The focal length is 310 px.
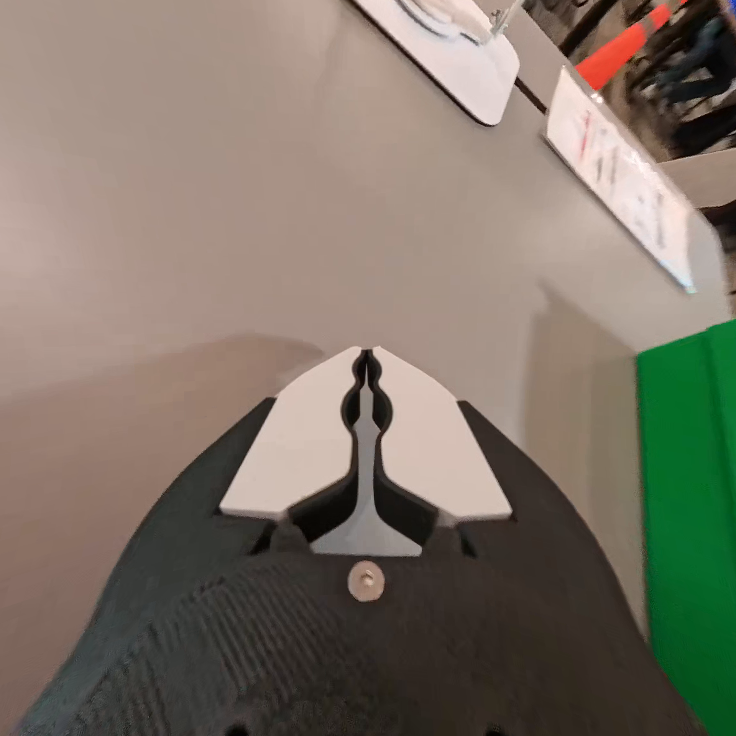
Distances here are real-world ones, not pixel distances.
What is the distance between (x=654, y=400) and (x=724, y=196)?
99.87 inches

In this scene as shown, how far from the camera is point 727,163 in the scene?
5.614 ft

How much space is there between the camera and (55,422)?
0.104 m

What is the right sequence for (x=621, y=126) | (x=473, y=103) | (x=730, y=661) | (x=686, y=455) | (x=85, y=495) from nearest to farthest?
(x=85, y=495), (x=730, y=661), (x=686, y=455), (x=473, y=103), (x=621, y=126)

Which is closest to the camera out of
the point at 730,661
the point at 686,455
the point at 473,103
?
the point at 730,661

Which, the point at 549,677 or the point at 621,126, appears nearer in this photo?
the point at 549,677

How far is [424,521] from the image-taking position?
68 millimetres

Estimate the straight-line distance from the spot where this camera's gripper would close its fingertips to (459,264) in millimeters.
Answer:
116

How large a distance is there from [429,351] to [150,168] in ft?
0.536

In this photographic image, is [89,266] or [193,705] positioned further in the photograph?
[89,266]

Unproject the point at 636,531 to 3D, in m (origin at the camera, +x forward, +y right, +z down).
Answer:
(0.229, 0.199, 0.121)

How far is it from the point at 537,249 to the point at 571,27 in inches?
164.77

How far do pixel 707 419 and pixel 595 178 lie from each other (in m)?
0.286

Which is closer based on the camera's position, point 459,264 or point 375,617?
point 375,617

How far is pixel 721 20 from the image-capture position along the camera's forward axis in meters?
2.576

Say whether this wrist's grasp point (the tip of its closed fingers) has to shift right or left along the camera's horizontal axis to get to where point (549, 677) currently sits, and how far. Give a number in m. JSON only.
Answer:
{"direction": "right", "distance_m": 0.025}

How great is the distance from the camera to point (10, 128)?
4.70 inches

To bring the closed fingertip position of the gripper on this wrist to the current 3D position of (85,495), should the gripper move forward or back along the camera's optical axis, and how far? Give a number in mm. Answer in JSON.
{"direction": "back", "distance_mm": 43}

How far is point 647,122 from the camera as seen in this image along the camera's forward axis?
3050mm

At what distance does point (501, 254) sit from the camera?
0.242 m

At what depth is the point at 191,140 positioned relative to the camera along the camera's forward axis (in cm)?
15.2

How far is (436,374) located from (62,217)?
182 mm

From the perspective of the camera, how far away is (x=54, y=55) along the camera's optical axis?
13.4 cm

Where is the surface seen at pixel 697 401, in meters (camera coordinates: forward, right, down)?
(0.235, 0.252, 0.026)

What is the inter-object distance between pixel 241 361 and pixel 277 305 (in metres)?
0.033

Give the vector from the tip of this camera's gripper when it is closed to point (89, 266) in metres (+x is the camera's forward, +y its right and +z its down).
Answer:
(-0.026, -0.108, -0.032)

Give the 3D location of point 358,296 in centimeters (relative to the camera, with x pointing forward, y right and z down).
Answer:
(17.2, -0.5, -4.0)
